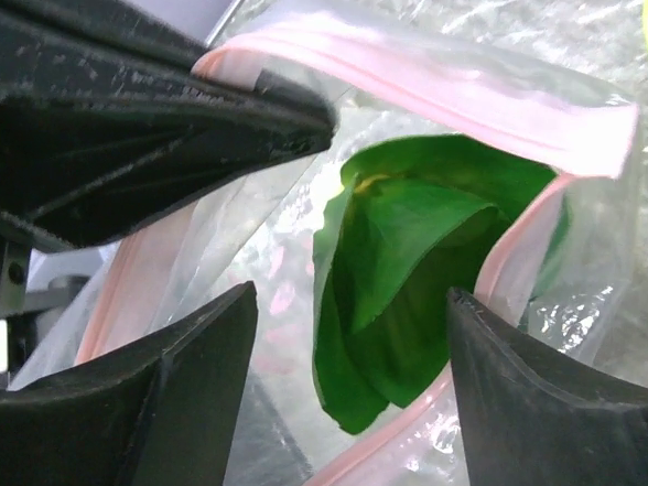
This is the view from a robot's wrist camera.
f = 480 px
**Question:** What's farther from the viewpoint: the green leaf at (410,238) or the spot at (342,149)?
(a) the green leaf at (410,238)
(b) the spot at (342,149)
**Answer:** b

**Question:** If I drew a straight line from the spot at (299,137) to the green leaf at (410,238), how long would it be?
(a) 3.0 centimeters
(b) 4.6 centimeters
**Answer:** b

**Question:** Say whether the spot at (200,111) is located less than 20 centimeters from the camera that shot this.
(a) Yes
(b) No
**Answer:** a

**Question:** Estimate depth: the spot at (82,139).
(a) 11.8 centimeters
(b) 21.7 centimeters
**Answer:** a

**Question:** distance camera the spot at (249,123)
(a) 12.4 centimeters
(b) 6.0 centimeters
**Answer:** a

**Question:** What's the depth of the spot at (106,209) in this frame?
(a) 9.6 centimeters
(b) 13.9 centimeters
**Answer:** b

